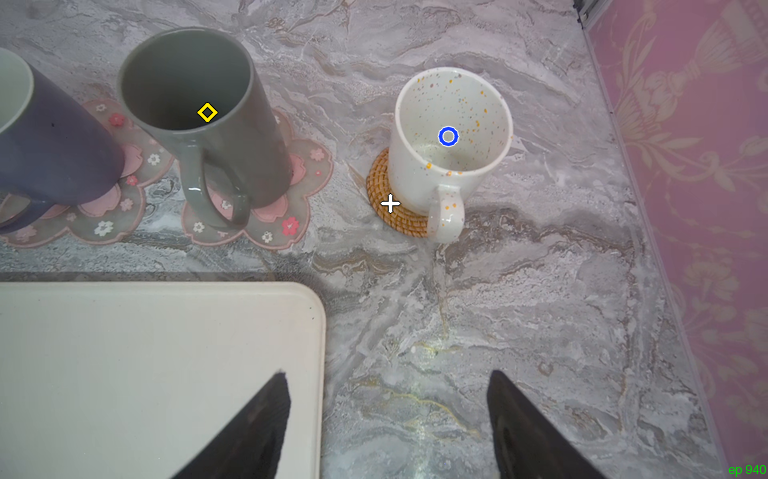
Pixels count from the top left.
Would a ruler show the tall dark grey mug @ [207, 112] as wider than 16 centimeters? no
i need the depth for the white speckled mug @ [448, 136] ~27.5 centimeters
